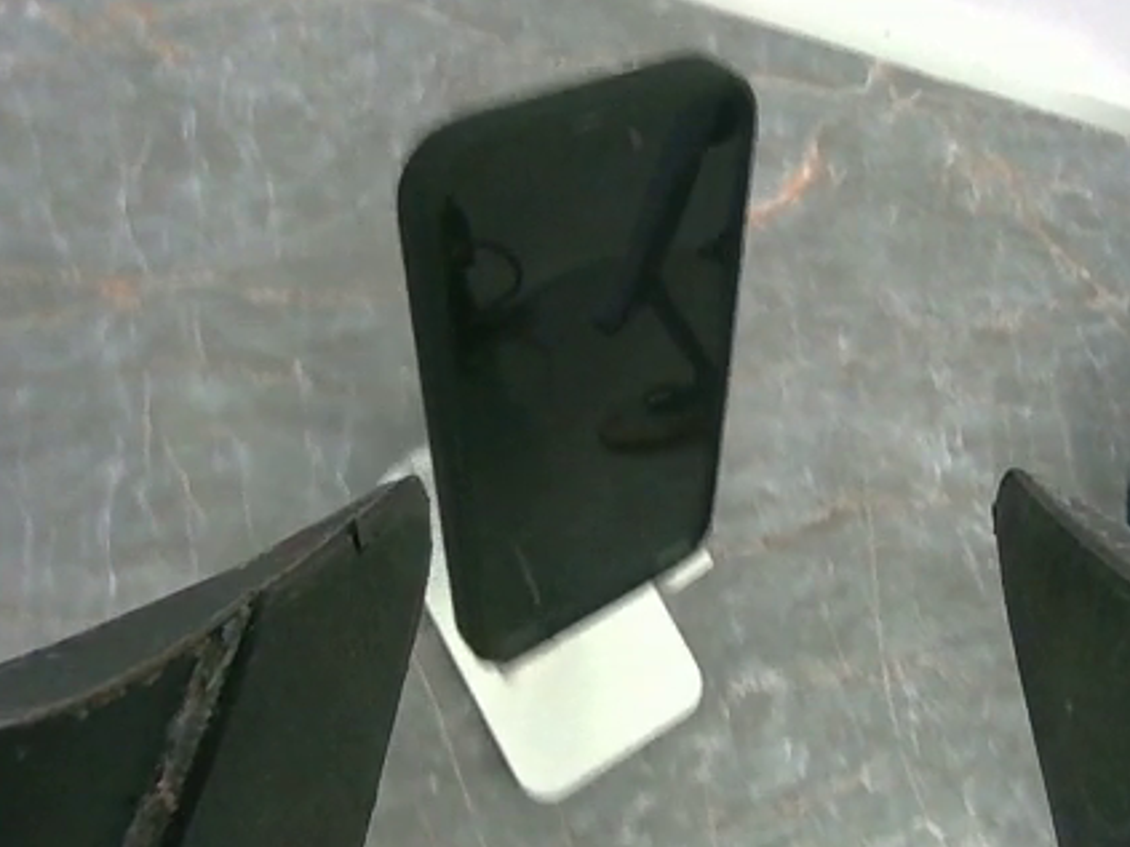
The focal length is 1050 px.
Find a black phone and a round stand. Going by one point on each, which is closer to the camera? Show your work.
Black phone: pixel (575, 217), depth ≈ 19.8 cm
Round stand: pixel (567, 712), depth ≈ 31.7 cm
Comparison: 19.8 < 31.7
Closer: black phone
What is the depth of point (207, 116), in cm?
34.7
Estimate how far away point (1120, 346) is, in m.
0.475
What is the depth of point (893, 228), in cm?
44.6
